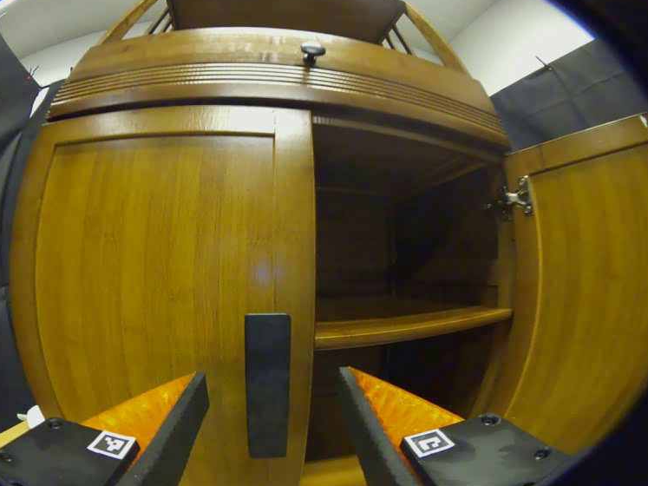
<question>In this image, is point (134, 207) over 30 centimetres away from the camera? True or false?</question>
<answer>false</answer>
<question>Can you measure point (86, 365) to point (134, 207) (centimeters)?</question>
<answer>~16.9 centimetres</answer>
<question>How far is point (435, 379) away from point (375, 292) (centimeters)?</question>
<answer>~28.2 centimetres</answer>
<question>Quick check: how far is point (182, 337) from point (329, 266) (centimeters)?</question>
<answer>~46.6 centimetres</answer>
<question>I want to know how far point (182, 337) is from the camera. Give it in centimeters.</question>
<answer>~18.8 centimetres</answer>
<question>What is the distance between the camera and point (86, 365) (centimeters)?</question>
<answer>~15.2 centimetres</answer>
<question>What's the depth of point (329, 266) in this frame (centimeters)?</question>
<answer>~63.7 centimetres</answer>
